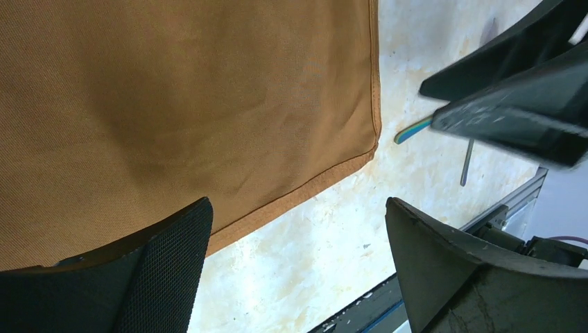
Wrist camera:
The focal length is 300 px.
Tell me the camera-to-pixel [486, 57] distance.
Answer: Approximately 19 centimetres.
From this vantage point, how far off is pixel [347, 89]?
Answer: Approximately 23 centimetres.
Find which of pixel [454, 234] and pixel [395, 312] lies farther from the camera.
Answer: Pixel [395, 312].
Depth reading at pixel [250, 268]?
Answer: Approximately 24 centimetres.
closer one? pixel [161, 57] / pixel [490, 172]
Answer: Pixel [161, 57].
